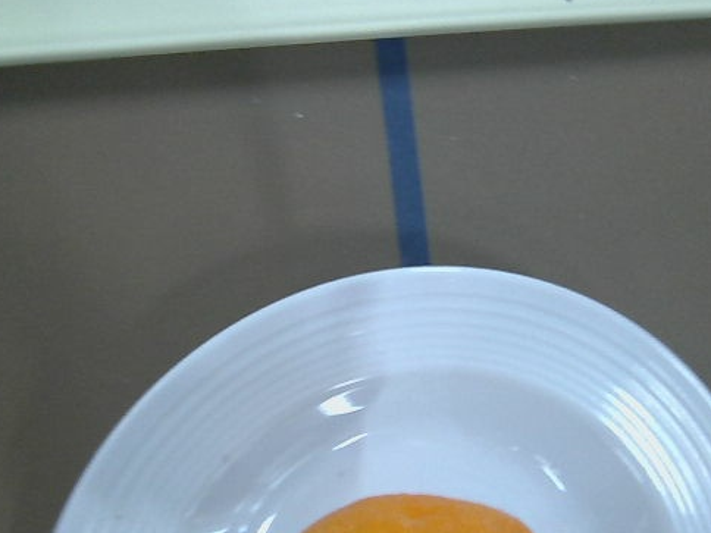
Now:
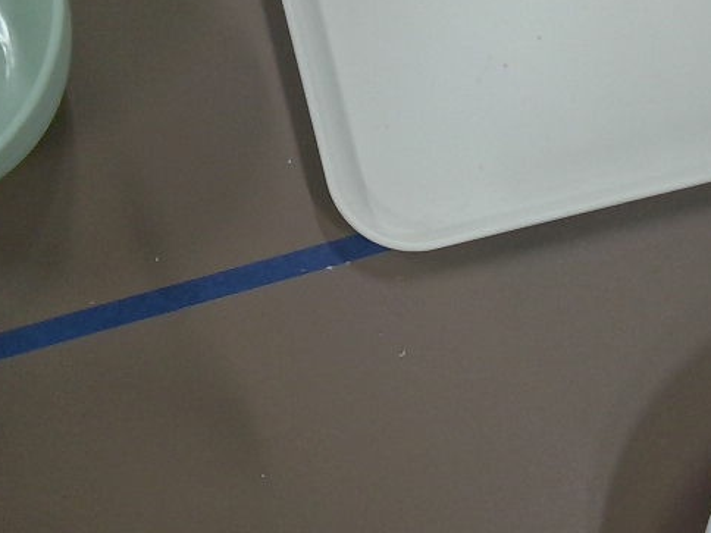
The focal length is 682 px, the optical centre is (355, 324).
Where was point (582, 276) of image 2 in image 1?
[36, 150]
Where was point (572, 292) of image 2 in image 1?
[18, 170]
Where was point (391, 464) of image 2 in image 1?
out of view
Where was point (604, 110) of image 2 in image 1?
out of view
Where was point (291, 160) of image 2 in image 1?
out of view
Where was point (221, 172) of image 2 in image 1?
out of view
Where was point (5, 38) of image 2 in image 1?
out of view
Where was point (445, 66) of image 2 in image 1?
out of view
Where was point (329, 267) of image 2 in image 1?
out of view
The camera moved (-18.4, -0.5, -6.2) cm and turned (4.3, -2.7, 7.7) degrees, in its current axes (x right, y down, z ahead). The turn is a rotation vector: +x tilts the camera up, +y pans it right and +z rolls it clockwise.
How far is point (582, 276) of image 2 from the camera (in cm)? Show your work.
Same point in image 1: (36, 150)
Lens distortion: small
Corrected for the turn = (36, 150) rotated by (-4.3, 2.7, -7.7) degrees = (62, 247)
Parallax in x = 62 − 582 = -520 px
Pixels from centre = 62 − 355 = -293 px
Depth = (focal length × move right − pixels from centre × move ahead) ÷ parallax = (682 × (-18.4) − (-293) × (-6.2)) ÷ (-520) = (-12548.8 − 1816.6) ÷ (-520) = -14365.4 ÷ (-520) = 27.6 cm
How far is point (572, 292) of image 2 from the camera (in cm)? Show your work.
Same point in image 1: (18, 170)
Lens distortion: small
Corrected for the turn = (18, 170) rotated by (-4.3, 2.7, -7.7) degrees = (47, 268)
Parallax in x = 47 − 572 = -525 px
Pixels from centre = 47 − 355 = -308 px
Depth = (focal length × move right − pixels from centre × move ahead) ÷ parallax = (682 × (-18.4) − (-308) × (-6.2)) ÷ (-525) = (-12548.8 − 1909.6) ÷ (-525) = -14458.4 ÷ (-525) = 27.5 cm
